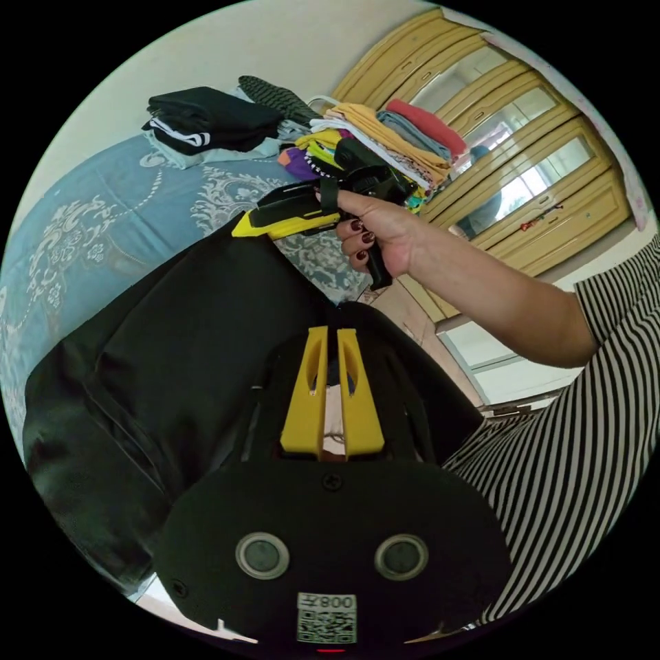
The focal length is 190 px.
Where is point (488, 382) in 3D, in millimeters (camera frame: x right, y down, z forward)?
(2091, 614, 2036)

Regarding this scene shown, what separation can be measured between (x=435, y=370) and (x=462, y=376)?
2293mm

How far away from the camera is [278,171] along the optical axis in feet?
1.702

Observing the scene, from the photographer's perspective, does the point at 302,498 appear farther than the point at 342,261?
No

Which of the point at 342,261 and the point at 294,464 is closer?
the point at 294,464

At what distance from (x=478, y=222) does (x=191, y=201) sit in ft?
6.336

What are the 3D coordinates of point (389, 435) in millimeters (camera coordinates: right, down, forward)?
(21, 37, 64)

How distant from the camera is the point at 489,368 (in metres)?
1.910

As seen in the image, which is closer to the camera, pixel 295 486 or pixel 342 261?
pixel 295 486

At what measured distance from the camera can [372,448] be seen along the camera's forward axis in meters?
0.062

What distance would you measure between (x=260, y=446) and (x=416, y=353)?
0.384 m

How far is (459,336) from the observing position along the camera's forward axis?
74.03 inches

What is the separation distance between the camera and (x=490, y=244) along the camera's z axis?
120.5 centimetres

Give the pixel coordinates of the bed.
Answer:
(90,227)

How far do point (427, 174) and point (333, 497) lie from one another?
0.722 m

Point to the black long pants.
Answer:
(172, 357)

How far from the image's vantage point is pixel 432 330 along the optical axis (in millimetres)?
2011

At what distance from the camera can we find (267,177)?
1.583 feet

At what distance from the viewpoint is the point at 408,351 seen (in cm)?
38.3
